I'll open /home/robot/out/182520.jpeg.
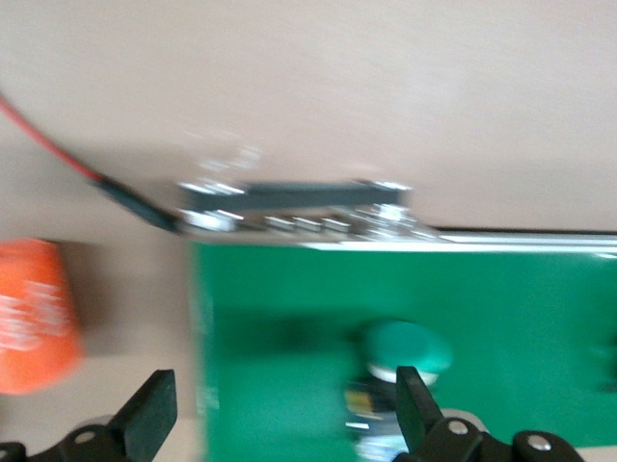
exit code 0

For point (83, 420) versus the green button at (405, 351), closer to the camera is the green button at (405, 351).
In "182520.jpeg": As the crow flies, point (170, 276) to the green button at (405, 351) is 161 mm.
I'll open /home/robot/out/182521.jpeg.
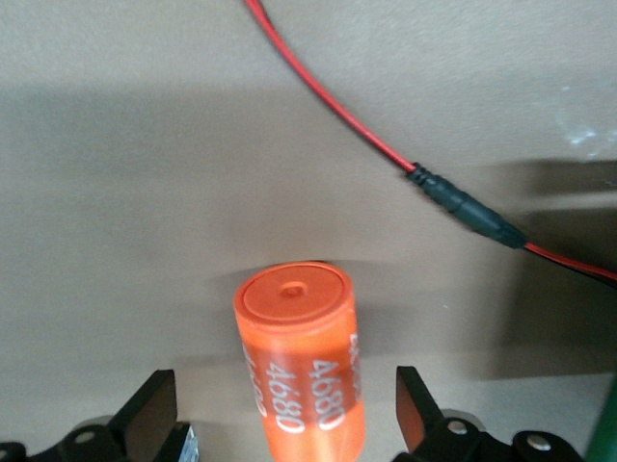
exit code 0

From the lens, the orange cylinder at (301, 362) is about 131 mm away.
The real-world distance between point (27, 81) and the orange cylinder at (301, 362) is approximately 137 mm.
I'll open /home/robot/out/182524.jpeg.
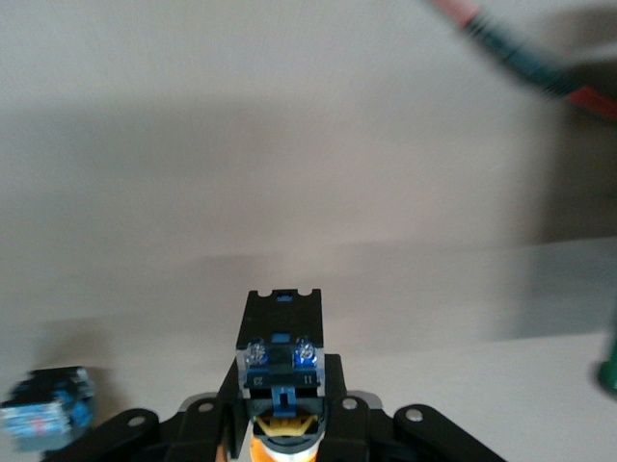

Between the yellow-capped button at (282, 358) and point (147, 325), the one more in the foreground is the yellow-capped button at (282, 358).
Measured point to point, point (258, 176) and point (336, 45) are 71 mm apart.
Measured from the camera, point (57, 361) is 239 mm away.
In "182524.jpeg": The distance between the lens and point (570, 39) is 169 mm.
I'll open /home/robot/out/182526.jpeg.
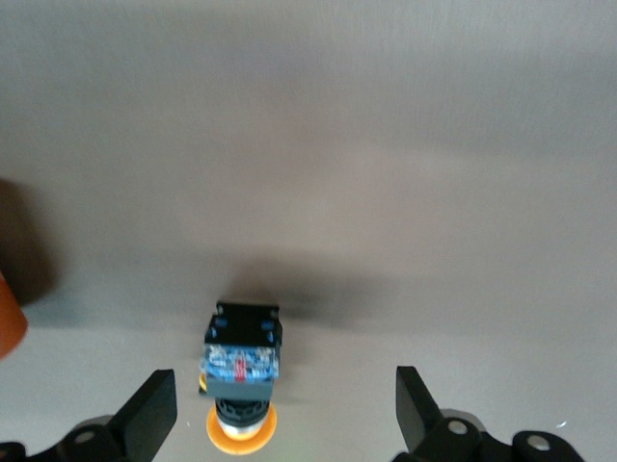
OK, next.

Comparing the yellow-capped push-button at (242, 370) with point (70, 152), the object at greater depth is the yellow-capped push-button at (242, 370).
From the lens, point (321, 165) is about 150 mm away.
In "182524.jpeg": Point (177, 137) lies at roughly 180 mm from the camera.
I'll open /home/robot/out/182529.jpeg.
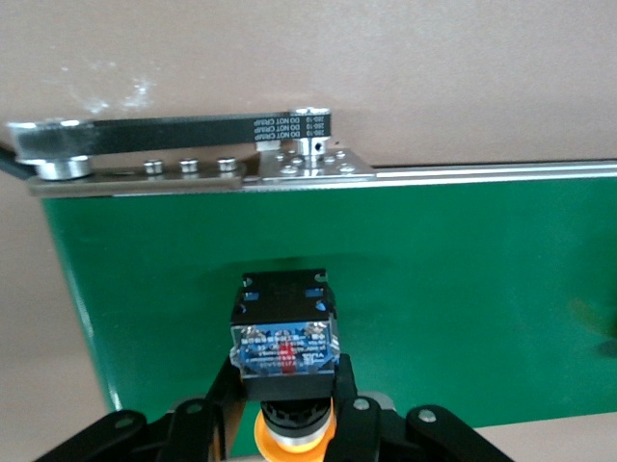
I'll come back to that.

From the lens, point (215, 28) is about 184 mm away.
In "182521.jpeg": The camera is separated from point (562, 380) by 196 mm.
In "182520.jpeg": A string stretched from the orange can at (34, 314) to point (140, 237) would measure 72 mm.
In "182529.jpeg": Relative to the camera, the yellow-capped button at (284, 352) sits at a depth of 130 mm.
